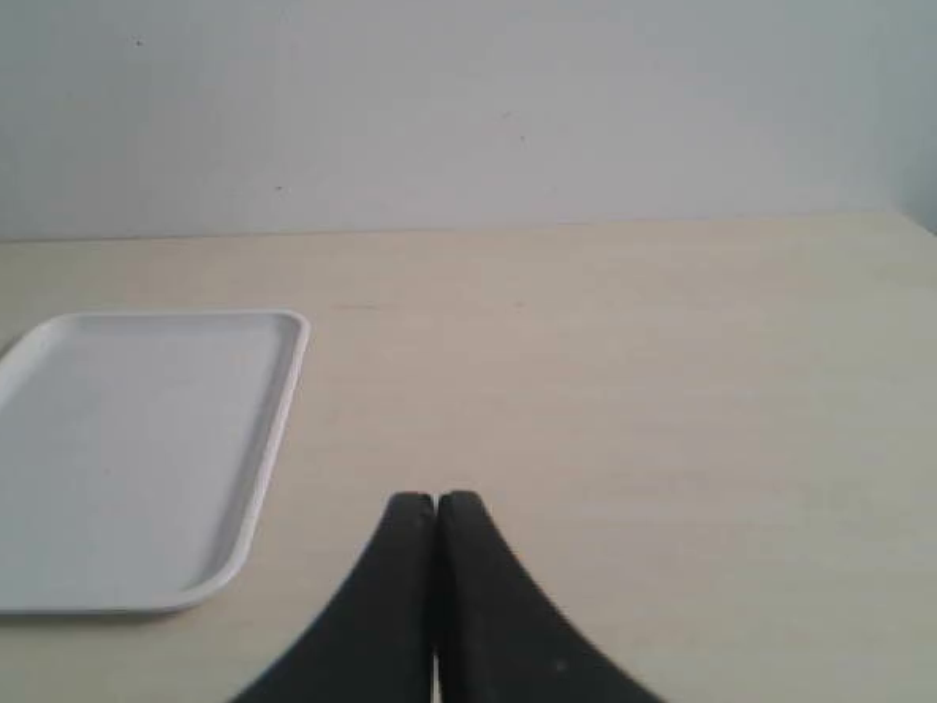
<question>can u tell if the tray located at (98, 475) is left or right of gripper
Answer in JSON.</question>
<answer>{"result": "left"}</answer>
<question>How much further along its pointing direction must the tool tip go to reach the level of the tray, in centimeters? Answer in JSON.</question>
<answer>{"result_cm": 26.6}</answer>
